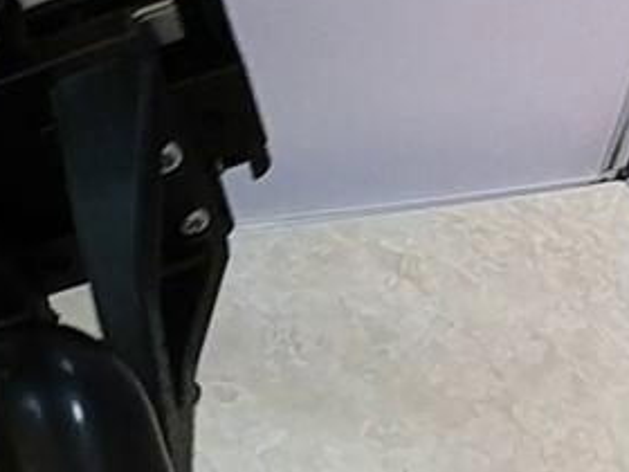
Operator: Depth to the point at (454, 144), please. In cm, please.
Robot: It's roughly 77 cm from the lens.
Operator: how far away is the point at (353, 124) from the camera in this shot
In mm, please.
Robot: That's 716 mm.
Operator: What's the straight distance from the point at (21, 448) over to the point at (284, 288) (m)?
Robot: Best guess: 0.56 m.
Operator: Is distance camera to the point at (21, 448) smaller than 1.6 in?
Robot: nope
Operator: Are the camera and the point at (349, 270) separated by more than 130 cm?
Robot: nope
